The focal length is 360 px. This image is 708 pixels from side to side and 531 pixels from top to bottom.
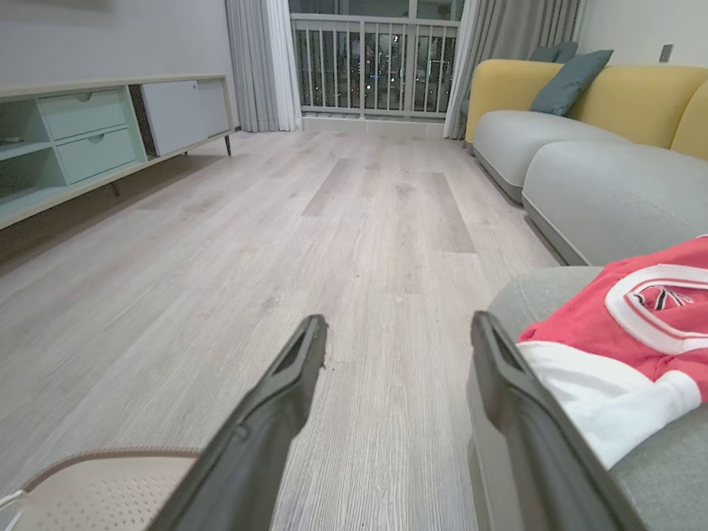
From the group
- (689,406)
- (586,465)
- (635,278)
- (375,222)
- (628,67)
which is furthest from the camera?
(628,67)

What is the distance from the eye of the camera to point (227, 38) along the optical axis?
3.36m

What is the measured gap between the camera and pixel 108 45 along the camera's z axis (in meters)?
1.99

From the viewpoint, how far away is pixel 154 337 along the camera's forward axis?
3.155ft

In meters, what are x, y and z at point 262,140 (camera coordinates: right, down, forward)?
(-0.805, -1.117, 3.407)

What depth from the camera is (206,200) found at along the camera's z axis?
190.9 cm

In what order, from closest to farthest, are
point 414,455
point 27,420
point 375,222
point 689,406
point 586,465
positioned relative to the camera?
1. point 586,465
2. point 689,406
3. point 414,455
4. point 27,420
5. point 375,222

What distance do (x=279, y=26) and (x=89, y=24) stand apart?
6.299ft

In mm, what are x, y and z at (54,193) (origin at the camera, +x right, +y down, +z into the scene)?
(-1038, -251, 1375)

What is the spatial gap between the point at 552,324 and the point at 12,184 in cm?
187.4

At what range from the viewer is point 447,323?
97.1cm

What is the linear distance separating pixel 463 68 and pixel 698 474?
13.208 feet

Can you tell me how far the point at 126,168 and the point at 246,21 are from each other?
238.6 centimetres

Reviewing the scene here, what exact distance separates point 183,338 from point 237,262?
39.5cm

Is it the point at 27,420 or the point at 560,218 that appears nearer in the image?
the point at 27,420

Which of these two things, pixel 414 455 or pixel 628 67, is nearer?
pixel 414 455

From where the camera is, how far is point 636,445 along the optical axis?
0.808ft

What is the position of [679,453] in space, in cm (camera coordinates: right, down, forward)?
(22.9, 13.3, 23.1)

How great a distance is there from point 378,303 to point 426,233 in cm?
55.9

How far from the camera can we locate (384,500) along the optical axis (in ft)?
1.88

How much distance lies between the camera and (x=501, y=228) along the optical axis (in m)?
1.55

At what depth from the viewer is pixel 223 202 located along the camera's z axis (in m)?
1.87

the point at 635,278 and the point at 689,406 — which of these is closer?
the point at 689,406
